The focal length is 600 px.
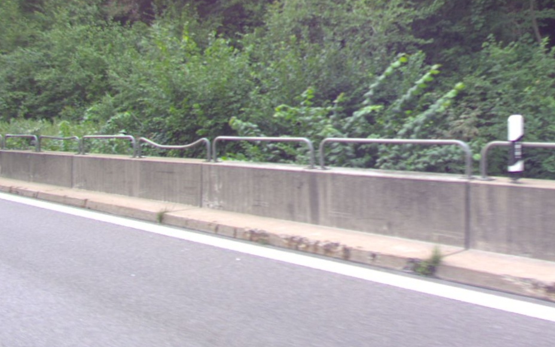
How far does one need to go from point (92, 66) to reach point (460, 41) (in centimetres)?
1312

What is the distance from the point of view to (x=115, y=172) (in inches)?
478

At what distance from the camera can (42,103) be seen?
916 inches

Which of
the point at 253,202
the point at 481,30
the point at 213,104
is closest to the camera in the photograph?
the point at 253,202

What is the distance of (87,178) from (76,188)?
0.53 metres

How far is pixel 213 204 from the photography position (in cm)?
959

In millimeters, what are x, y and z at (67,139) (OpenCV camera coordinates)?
(-5377, -900, 16515)

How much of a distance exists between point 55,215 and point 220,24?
1490 cm

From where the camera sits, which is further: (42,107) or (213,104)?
(42,107)

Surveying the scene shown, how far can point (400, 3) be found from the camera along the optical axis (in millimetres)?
16340

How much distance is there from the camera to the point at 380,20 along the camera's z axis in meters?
14.9

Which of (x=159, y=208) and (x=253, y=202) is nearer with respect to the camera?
(x=253, y=202)

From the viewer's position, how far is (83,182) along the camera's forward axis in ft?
43.2

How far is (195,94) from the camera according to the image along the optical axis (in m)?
16.1

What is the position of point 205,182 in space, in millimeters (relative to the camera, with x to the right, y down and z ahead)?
(-1107, 125, 9789)

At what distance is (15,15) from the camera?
89.6ft

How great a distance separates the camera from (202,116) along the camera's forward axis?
15.3 metres

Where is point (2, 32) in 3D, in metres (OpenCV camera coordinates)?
(-11.13, -5.67, 25.89)

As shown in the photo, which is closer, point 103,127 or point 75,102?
point 103,127

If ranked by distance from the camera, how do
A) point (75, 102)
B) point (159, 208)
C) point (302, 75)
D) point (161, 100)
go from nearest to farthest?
point (159, 208) < point (302, 75) < point (161, 100) < point (75, 102)

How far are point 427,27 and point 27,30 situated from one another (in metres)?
17.2

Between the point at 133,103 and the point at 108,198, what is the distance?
816cm

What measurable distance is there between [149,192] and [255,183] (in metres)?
3.05
